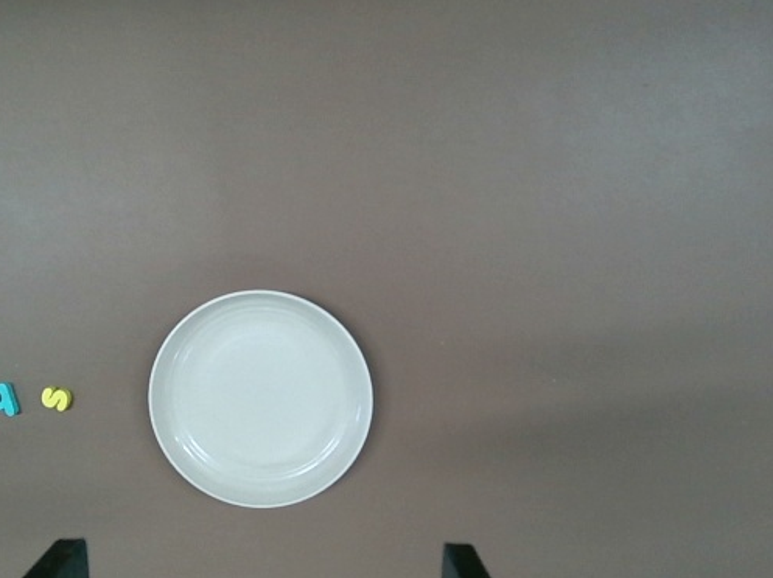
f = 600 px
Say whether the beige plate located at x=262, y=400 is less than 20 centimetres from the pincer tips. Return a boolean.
false

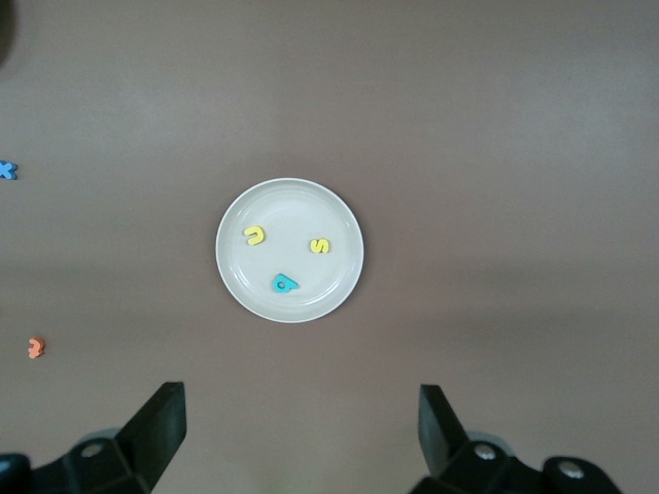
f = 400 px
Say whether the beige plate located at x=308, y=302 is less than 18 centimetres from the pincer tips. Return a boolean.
false

